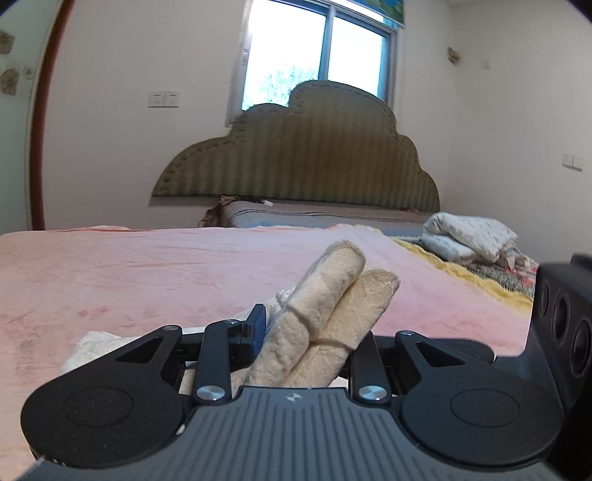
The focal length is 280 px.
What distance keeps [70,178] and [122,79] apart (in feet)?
1.962

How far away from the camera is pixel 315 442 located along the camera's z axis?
46 mm

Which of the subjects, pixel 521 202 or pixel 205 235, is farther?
pixel 521 202

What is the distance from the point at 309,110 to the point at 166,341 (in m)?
1.572

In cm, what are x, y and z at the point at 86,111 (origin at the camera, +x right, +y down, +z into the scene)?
(-109.4, -72.9, 101.6)

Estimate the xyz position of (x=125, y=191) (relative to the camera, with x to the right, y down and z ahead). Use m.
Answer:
(-0.889, -0.307, 1.243)

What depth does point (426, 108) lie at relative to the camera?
1727 millimetres

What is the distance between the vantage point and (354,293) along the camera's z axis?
0.093 m

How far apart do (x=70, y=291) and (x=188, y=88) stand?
1274mm

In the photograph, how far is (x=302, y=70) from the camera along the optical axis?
1426 millimetres

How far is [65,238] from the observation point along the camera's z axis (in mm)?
495

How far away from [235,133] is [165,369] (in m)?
1.440

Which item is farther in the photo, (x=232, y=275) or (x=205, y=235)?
(x=205, y=235)

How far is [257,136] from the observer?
4.494ft

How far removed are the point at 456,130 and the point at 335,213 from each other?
1.368 metres

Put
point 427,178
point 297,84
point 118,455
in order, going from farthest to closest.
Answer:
point 427,178
point 297,84
point 118,455

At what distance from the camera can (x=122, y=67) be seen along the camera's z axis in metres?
1.015

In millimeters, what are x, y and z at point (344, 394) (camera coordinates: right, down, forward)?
(12, 36, 61)

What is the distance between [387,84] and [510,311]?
1.716 metres

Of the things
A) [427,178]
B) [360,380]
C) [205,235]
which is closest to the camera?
[360,380]

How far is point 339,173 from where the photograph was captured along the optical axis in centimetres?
159.9

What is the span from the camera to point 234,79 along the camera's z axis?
4.169 ft

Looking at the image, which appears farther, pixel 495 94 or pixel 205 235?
pixel 495 94
